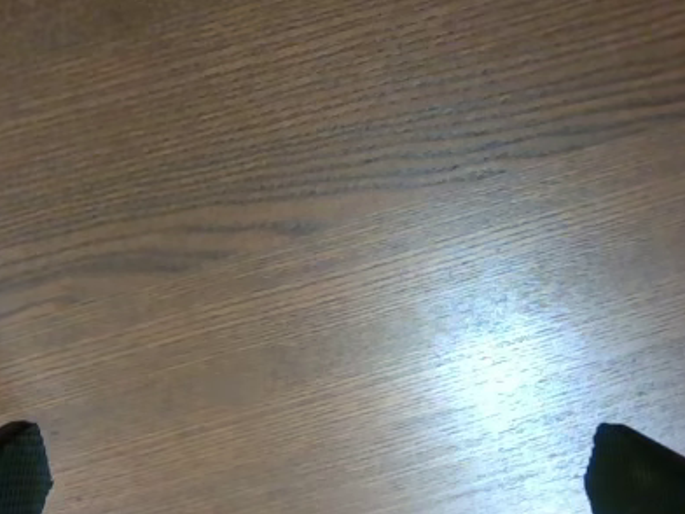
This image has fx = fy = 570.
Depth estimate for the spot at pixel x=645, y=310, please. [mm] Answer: 259 mm
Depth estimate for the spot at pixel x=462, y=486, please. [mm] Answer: 278 mm
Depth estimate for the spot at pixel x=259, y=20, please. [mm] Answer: 193 mm
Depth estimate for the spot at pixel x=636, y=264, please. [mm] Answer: 251 mm
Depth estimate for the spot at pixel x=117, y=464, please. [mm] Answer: 245 mm
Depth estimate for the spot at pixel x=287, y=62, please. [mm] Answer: 199 mm
